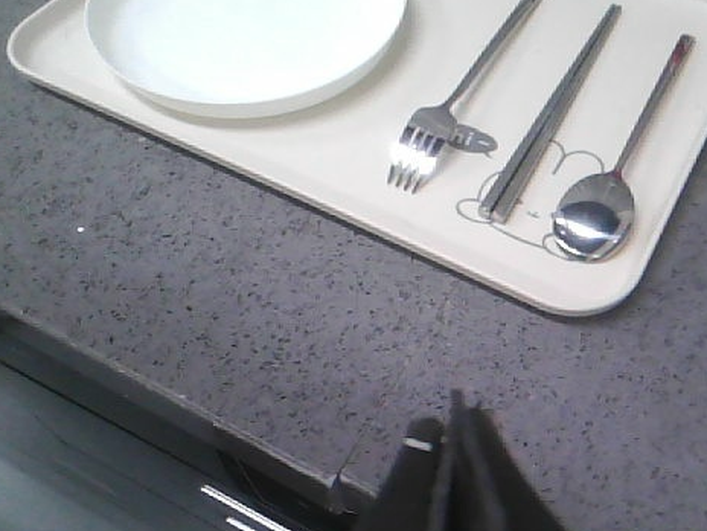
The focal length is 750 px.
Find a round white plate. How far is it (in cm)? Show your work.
Position in the image: (229, 17)
Opposite edges: (86, 17), (401, 17)
Size in the image = 401 − 86 = 315 px
Actual size ≈ 18.0 cm
Distance = focal length × actual size ÷ size in the image = 750 × 18.0 ÷ 315 = 42.9 cm
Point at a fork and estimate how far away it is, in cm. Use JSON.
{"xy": [430, 130], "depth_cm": 39.4}
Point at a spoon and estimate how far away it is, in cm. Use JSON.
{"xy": [595, 211], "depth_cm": 36.7}
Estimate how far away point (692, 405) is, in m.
0.321
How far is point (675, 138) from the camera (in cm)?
40.9
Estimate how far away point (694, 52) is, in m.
0.449
